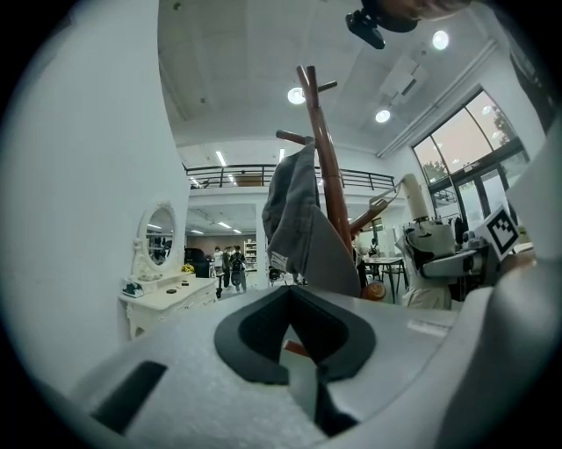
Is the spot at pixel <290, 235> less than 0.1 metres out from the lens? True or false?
false

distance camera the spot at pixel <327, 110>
About 3.47 metres from the camera.

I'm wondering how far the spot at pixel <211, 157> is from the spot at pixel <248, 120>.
2.45 metres

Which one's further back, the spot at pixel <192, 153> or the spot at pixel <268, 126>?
The farther one is the spot at pixel <192, 153>.

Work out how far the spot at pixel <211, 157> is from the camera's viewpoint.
4.97 metres, roughly.

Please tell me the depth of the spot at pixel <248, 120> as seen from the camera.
It's roughly 3.58 metres from the lens.

